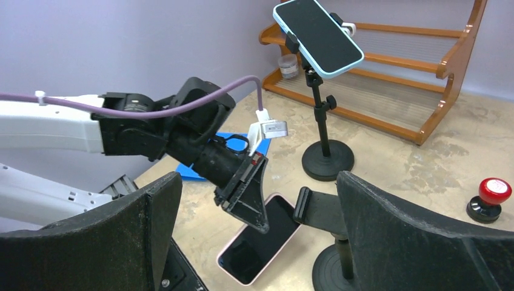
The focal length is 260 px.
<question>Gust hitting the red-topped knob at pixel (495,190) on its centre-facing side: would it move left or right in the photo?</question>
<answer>Right.</answer>
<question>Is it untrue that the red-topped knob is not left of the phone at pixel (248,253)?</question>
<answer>No.</answer>
